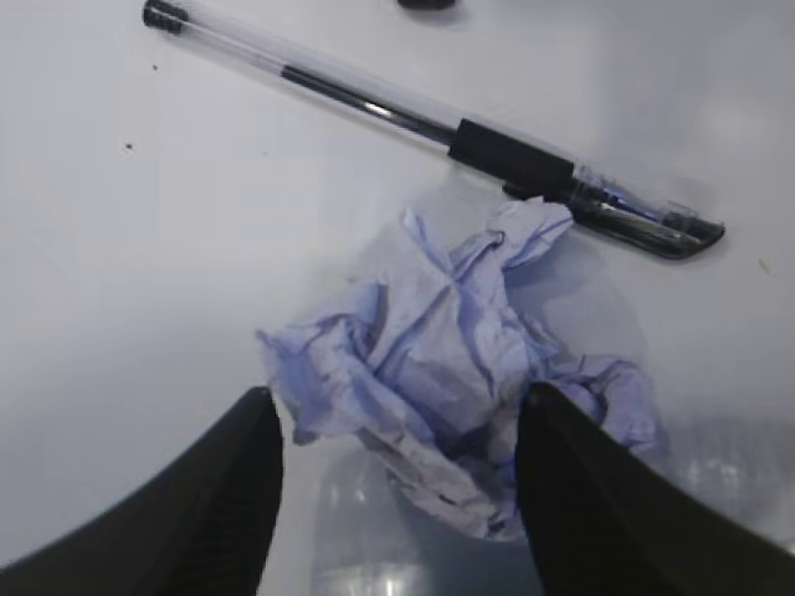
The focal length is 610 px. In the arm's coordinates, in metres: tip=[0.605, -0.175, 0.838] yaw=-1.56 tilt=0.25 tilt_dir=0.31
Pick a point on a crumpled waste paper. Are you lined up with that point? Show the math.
Crumpled waste paper: at (454, 374)
Spot straight below the gripper: (394, 402)
Gap right in the picture ≈ 0.011 m
Gap up in the picture ≈ 0.007 m
Picture right, in the arm's axes = (cos(yaw), sin(yaw)) = (cos(-1.56), sin(-1.56)) = (0.011, -1.000)
Picture up, in the arm's axes = (-sin(yaw), cos(yaw)) = (1.000, 0.011)
Move = gap right × picture right + gap up × picture up = 0.011 × (0.011, -1.000) + 0.007 × (1.000, 0.011) = (0.007, -0.011) m
Target = tip + move = (0.605, -0.175) + (0.007, -0.011) = (0.612, -0.186) m
Length of the move = √(0.007² + (-0.011)²) = 0.013 m
Lined up (within 0.02 m)? 0.013 < 0.02, so yes
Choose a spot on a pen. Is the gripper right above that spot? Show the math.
Pen: at (422, 124)
Spot straight below the gripper: (394, 402)
Gap right in the picture ≈ 0.005 m
Gap up in the picture ≈ 0.056 m
Picture right, in the arm's axes = (cos(yaw), sin(yaw)) = (cos(-1.56), sin(-1.56)) = (0.011, -1.000)
Picture up, in the arm's axes = (-sin(yaw), cos(yaw)) = (1.000, 0.011)
Move = gap right × picture right + gap up × picture up = 0.005 × (0.011, -1.000) + 0.056 × (1.000, 0.011) = (0.056, -0.004) m
Target = tip + move = (0.605, -0.175) + (0.056, -0.004) = (0.661, -0.179) m
Length of the move = √(0.056² + (-0.004)²) = 0.056 m
Lined up (within 0.02 m)? 0.056 ≥ 0.02, so no
